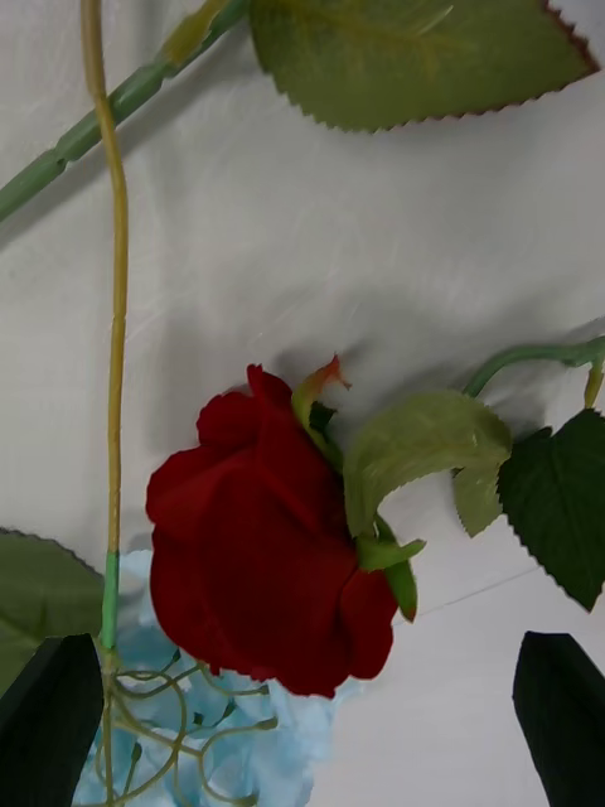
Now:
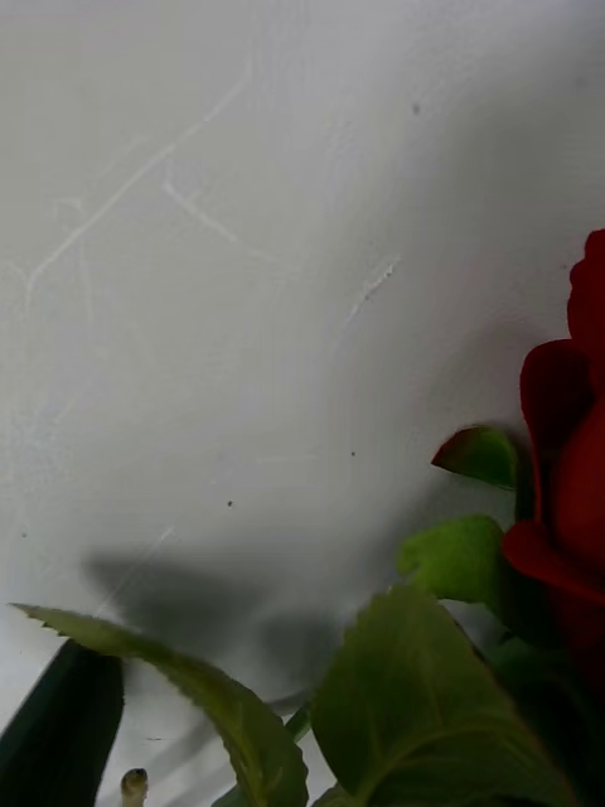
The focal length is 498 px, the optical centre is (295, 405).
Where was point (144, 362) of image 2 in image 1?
out of view
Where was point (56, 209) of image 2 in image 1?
out of view
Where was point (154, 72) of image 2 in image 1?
out of view
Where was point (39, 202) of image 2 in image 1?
out of view
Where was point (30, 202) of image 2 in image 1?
out of view
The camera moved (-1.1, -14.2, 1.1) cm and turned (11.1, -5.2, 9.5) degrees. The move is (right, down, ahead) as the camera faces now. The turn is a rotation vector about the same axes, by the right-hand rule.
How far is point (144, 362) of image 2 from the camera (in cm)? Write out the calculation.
Match in image 1: out of view, so can't triangulate
Depth by eye ~ 7.5 cm
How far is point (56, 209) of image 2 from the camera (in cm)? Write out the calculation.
Match in image 1: out of view, so can't triangulate
Depth by eye ~ 6.6 cm
